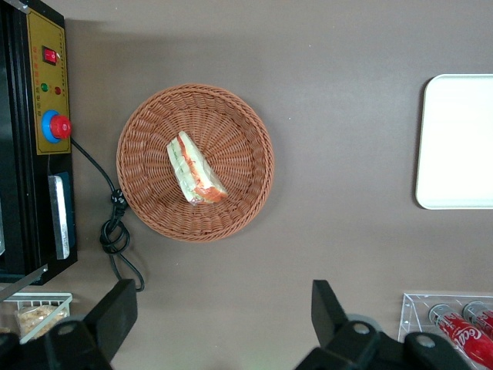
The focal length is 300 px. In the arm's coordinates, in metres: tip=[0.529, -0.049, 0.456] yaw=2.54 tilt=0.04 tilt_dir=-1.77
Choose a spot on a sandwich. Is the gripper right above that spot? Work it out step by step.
Sandwich: pixel (195, 169)
Spot straight below the gripper: (244, 187)
Gap right in the picture ≈ -0.082 m
Gap up in the picture ≈ 0.043 m
Picture right, in the arm's axes = (cos(yaw), sin(yaw)) = (cos(2.54), sin(2.54)) = (-0.824, 0.566)
Picture up, in the arm's axes = (-sin(yaw), cos(yaw)) = (-0.566, -0.824)
Move = gap right × picture right + gap up × picture up = -0.082 × (-0.824, 0.566) + 0.043 × (-0.566, -0.824) = (0.043, -0.082) m
Goal = tip + move = (0.529, -0.049) + (0.043, -0.082) = (0.572, -0.131) m
Length of the move = √(0.043² + (-0.082)²) = 0.093 m
Lined up (within 0.02 m)? 0.093 ≥ 0.02, so no
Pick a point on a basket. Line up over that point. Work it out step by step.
Basket: pixel (246, 131)
Spot straight below the gripper: (244, 187)
Gap right in the picture ≈ 0.005 m
Gap up in the picture ≈ 0.109 m
Picture right, in the arm's axes = (cos(yaw), sin(yaw)) = (cos(2.54), sin(2.54)) = (-0.824, 0.566)
Picture up, in the arm's axes = (-sin(yaw), cos(yaw)) = (-0.566, -0.824)
Move = gap right × picture right + gap up × picture up = 0.005 × (-0.824, 0.566) + 0.109 × (-0.566, -0.824) = (-0.066, -0.087) m
Goal = tip + move = (0.529, -0.049) + (-0.066, -0.087) = (0.463, -0.136) m
Length of the move = √((-0.066)² + (-0.087)²) = 0.109 m
Lined up before the move (within 0.02 m)? 0.109 ≥ 0.02, so no
